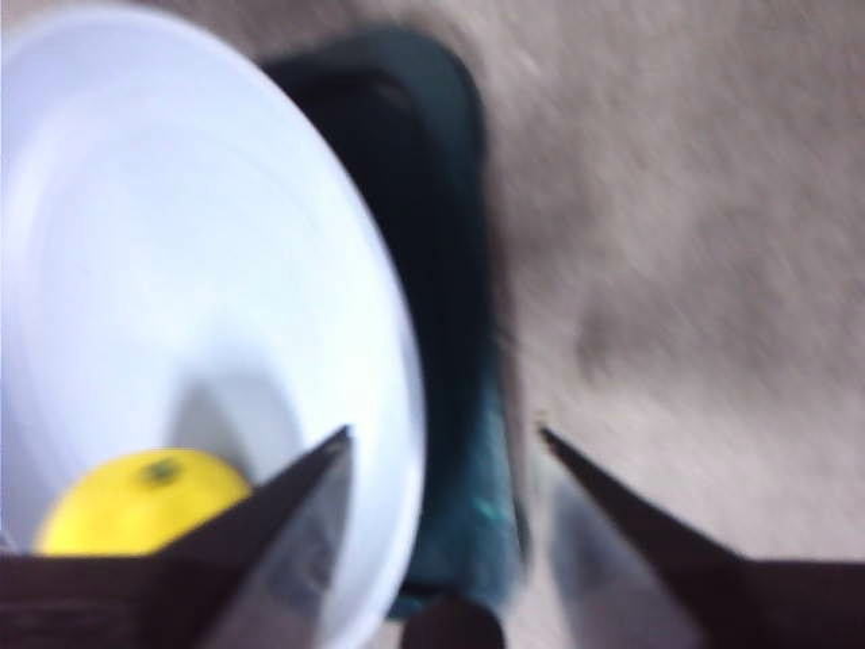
Find the depth of the lemon. Answer in inches.
6.2
The plate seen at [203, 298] — how much sideways and how much up or down to line up in inches? Count right and down as positive.
(-3.0, -0.4)
The lemon — left of the gripper or not?
yes
